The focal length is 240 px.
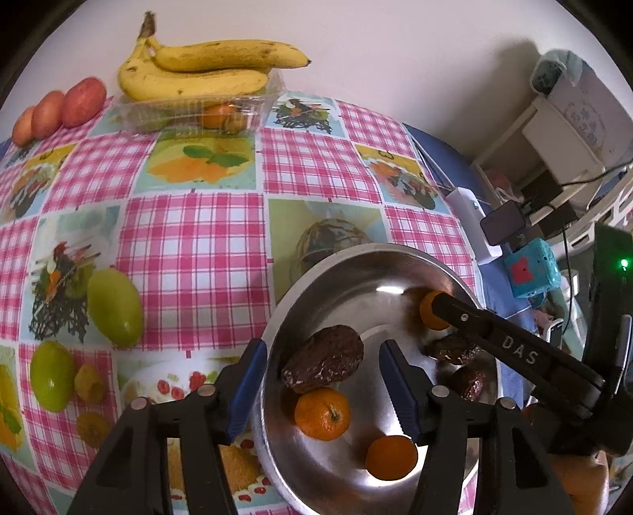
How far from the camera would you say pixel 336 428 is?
0.129m

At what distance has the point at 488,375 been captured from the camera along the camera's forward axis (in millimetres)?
190

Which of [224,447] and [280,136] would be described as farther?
[280,136]

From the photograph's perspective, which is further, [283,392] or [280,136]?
[280,136]

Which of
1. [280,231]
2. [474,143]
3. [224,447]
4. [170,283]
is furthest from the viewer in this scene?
[474,143]

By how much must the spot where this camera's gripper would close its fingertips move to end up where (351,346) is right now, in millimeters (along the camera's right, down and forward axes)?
(20, 8, 19)

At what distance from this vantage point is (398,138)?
1.111 ft

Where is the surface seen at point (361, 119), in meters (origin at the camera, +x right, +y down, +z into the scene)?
(0.065, -0.255, 0.325)

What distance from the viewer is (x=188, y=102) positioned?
160 millimetres

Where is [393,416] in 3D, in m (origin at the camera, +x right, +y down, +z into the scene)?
(0.061, 0.114, 0.172)

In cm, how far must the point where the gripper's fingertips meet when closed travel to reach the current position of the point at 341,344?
2.3

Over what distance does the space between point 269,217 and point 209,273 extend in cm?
6.7

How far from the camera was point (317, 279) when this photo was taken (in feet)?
0.515

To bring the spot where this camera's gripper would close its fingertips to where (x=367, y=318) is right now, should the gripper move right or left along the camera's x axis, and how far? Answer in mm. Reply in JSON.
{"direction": "right", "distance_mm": 39}

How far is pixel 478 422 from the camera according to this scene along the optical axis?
0.057 meters

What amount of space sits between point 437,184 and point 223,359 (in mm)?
370

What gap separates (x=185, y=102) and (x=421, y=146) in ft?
1.272

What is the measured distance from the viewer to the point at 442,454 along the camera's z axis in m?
0.045

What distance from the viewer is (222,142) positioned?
0.698ft

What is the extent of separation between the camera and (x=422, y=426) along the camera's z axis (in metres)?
0.060

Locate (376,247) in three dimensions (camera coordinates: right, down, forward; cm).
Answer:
(4.4, -2.5, 18.4)

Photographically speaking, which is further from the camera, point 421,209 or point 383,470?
point 421,209

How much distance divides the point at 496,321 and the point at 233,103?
28.0 centimetres

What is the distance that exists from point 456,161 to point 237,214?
472mm

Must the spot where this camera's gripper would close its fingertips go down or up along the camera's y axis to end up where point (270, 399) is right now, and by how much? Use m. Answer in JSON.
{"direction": "down", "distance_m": 0.035}

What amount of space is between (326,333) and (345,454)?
98mm

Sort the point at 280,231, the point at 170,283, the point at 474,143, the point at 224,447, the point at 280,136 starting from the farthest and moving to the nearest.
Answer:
the point at 474,143, the point at 280,136, the point at 280,231, the point at 170,283, the point at 224,447
